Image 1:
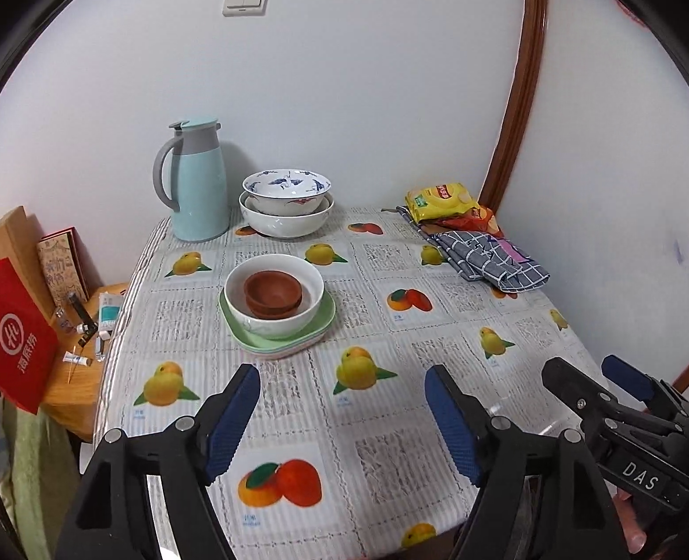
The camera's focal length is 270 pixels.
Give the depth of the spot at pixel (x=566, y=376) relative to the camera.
The distance between the lens and the spot at pixel (x=566, y=376) is 10.1 centimetres.
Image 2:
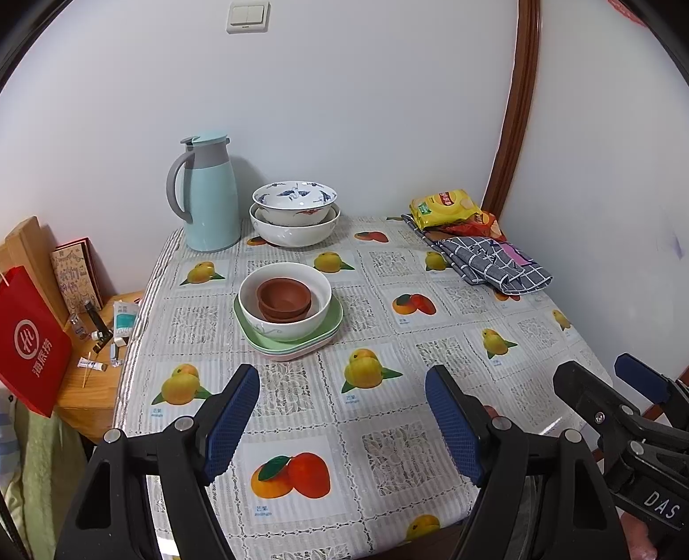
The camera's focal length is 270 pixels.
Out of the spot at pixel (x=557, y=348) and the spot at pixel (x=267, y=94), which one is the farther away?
Out of the spot at pixel (x=557, y=348) and the spot at pixel (x=267, y=94), the one further from the camera is the spot at pixel (x=267, y=94).
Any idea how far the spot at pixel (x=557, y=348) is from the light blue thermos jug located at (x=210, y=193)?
Measured point to point, the spot at pixel (x=557, y=348) and the light blue thermos jug located at (x=210, y=193) are 74.9 centimetres apart.
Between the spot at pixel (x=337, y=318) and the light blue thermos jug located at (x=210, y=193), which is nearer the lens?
Measured from the camera, the closer of the light blue thermos jug located at (x=210, y=193) and the spot at pixel (x=337, y=318) is the spot at pixel (x=337, y=318).
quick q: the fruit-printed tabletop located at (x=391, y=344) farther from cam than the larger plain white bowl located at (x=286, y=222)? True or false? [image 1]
False.
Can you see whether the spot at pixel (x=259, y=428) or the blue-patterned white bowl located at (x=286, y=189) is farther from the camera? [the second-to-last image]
Comparing the blue-patterned white bowl located at (x=286, y=189) and the spot at pixel (x=259, y=428), the more distant object is the blue-patterned white bowl located at (x=286, y=189).
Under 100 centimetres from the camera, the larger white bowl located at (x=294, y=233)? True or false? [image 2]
True.
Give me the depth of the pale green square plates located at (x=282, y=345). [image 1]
In camera coordinates, the pale green square plates located at (x=282, y=345) has a depth of 30.8 centimetres.
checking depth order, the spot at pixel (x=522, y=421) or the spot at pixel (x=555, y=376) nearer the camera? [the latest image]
Between the spot at pixel (x=522, y=421) and the spot at pixel (x=555, y=376), the one that comes first in depth is the spot at pixel (x=555, y=376).
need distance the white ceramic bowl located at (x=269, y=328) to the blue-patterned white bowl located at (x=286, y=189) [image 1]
As the crow flies, the white ceramic bowl located at (x=269, y=328) to the blue-patterned white bowl located at (x=286, y=189) is 41.1 centimetres.
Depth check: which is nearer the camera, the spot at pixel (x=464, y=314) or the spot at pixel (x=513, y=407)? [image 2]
Comparing how far the spot at pixel (x=464, y=314) and the spot at pixel (x=513, y=407) are from the camera, the nearer is the spot at pixel (x=513, y=407).
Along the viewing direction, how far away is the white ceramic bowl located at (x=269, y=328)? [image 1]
The white ceramic bowl located at (x=269, y=328) sits 28.5 centimetres from the camera.
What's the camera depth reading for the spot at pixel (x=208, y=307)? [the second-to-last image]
Seen from the camera, the spot at pixel (x=208, y=307) lies at a depth of 36.4 centimetres.
